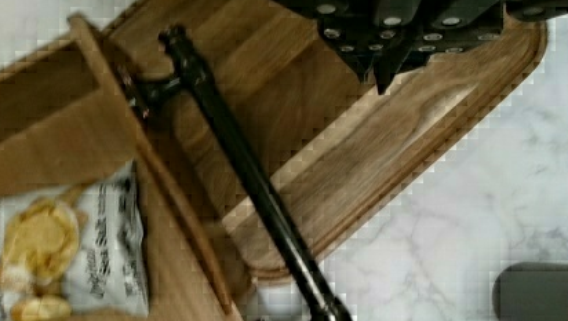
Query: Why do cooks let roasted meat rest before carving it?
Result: Resting lets the meat hold on to more of its juices when it is cut.
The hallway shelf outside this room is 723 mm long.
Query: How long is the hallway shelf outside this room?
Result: 723 mm
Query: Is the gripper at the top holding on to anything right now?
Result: No, the gripper doesn't appear to be holding anything.
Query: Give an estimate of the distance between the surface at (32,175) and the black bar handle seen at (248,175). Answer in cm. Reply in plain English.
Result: About 21.6 cm, straight-line.
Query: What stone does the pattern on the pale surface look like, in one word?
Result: Marble
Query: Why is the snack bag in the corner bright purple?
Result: The snack bag isn't purple; it's mostly white or pale grey with yellow chips pictured on it.
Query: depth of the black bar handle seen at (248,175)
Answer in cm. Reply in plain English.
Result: Maybe 32.9 cm.
